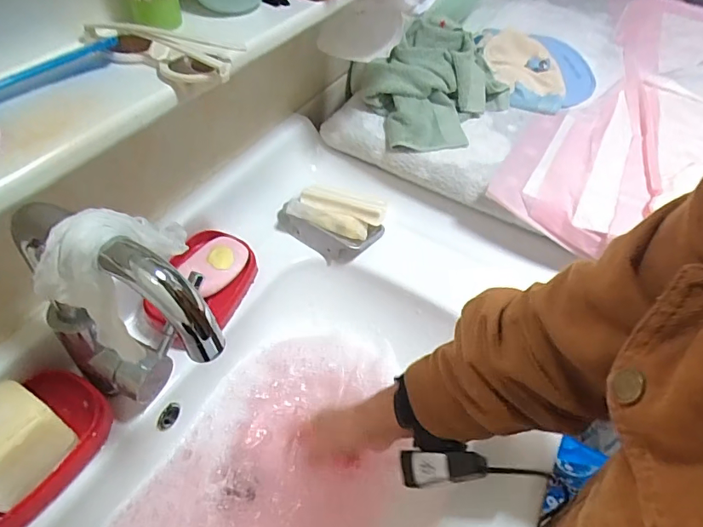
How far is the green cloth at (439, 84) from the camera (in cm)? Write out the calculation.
Endpoints: (384, 132), (481, 49)
Real span ~ 18.3 cm
Apparent span = sqrt((481 - 384)**2 + (132 - 49)**2) = 128 px
Focal length ~ 470 px
Distance from the camera = focal length * real span / apparent span = 470 * 18.3 / 128 = 67.2 cm
